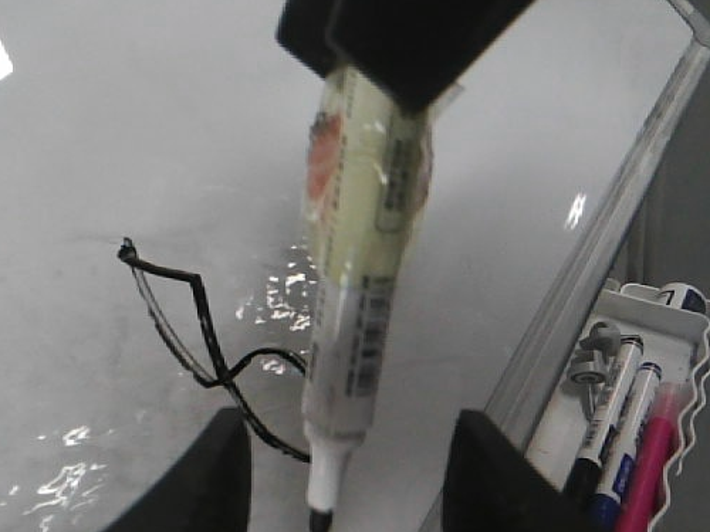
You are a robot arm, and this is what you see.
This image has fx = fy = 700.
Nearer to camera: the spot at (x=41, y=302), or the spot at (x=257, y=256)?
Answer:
The spot at (x=41, y=302).
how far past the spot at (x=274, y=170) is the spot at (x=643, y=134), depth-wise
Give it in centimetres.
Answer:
About 17.4 centimeters.
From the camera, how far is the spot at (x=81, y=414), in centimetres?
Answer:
About 17.5 centimeters.
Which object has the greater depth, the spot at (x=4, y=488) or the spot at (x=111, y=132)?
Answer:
The spot at (x=111, y=132).
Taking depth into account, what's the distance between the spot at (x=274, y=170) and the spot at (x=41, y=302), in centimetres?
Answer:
About 9.4 centimeters.
